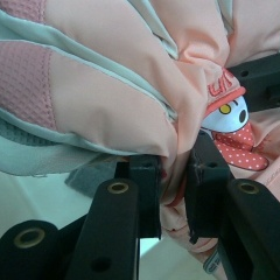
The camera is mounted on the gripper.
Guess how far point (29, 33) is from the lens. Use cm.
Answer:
The distance between the lens and point (29, 33) is 6.9 cm.
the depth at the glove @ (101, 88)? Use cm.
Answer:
The glove @ (101, 88) appears at a camera distance of 7.0 cm.
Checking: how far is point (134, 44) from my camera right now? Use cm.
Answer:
In this image, the depth of point (134, 44) is roughly 7.1 cm.
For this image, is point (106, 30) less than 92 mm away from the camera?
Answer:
Yes.
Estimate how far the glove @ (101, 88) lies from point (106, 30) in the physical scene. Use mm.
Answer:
The direct distance between point (106, 30) and the glove @ (101, 88) works out to 16 mm.
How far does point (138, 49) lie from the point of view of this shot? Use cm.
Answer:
Point (138, 49) is at a depth of 7.2 cm.
